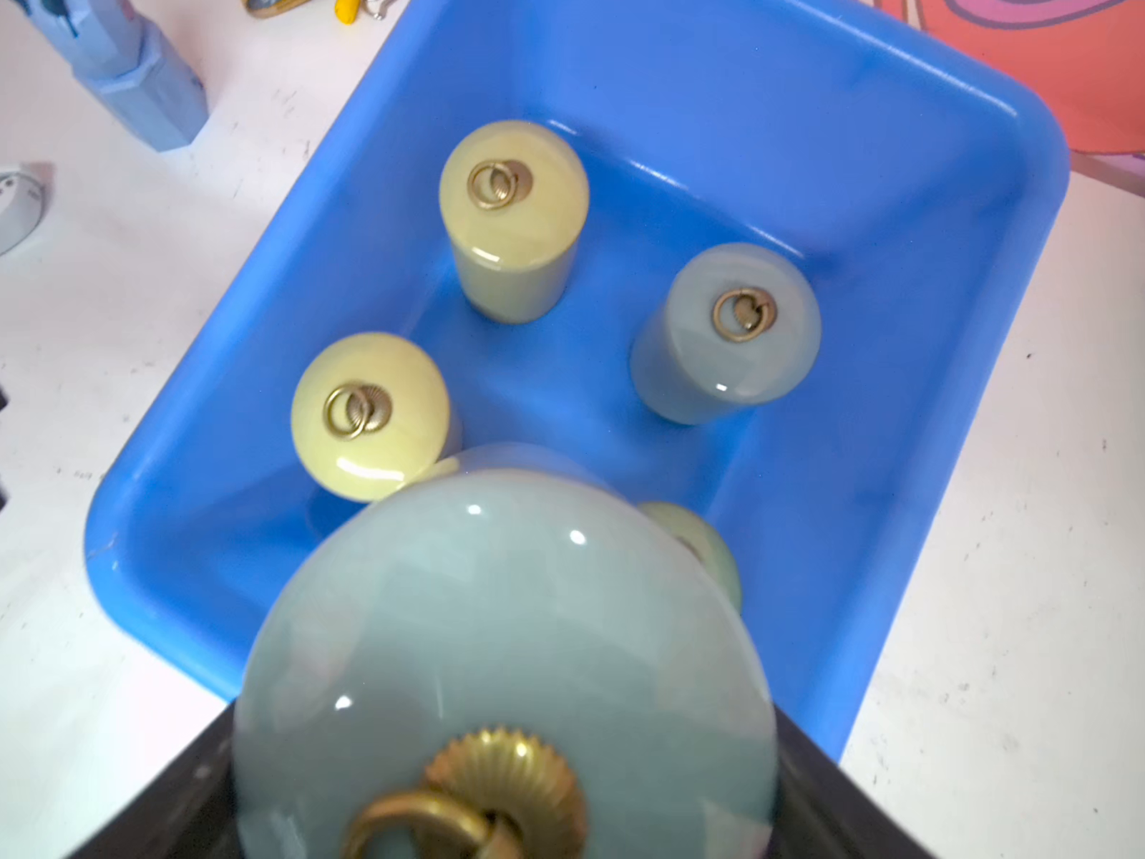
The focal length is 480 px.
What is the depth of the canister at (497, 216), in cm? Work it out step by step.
True size ~ 7.6 cm
Opposite edges: (439, 198), (577, 241)
Size in pixels = sqrt((577 - 439)**2 + (241 - 198)**2) = 145 px
Distance from the camera = focal length * true size / size in pixels = 480 * 7.6 / 145 = 25.2 cm
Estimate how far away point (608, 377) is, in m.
0.34
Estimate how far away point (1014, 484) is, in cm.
32.6
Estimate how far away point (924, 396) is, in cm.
21.5
